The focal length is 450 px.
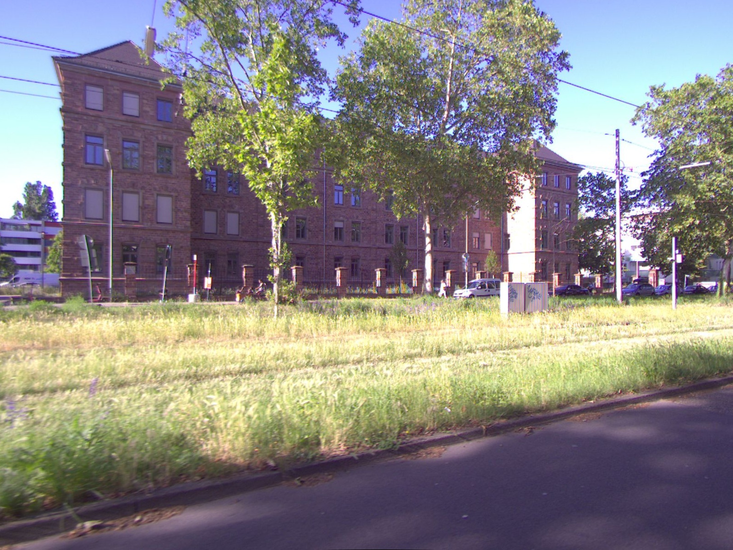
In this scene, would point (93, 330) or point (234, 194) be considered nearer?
point (93, 330)

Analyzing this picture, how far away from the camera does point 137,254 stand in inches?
1381

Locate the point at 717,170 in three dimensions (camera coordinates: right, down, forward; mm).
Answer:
(32055, -9140, 40131)

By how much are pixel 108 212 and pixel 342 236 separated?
73.7 feet

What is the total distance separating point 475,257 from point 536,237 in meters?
7.94

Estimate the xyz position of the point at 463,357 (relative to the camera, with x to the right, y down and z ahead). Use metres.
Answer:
(1.66, 1.35, 7.65)

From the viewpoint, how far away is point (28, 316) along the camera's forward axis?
12.3 metres

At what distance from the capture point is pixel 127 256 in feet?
115

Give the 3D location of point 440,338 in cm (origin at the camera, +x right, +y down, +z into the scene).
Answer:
(158, 130, 965)

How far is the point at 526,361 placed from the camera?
6765 millimetres

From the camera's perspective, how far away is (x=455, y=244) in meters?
57.0

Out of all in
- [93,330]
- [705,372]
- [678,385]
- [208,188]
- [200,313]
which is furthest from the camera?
[208,188]

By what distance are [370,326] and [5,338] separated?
27.1 feet

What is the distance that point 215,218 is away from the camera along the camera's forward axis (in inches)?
1698

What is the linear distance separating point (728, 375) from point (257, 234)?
41798mm

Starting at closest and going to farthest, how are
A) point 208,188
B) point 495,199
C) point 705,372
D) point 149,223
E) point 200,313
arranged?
point 705,372
point 200,313
point 495,199
point 149,223
point 208,188

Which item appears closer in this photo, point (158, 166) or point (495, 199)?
point (495, 199)

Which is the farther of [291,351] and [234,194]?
[234,194]

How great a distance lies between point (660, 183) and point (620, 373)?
35532mm

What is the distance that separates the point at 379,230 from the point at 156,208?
23.9 m

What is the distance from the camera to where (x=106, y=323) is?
10.8m

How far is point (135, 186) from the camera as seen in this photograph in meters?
34.9

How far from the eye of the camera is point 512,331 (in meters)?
10.7
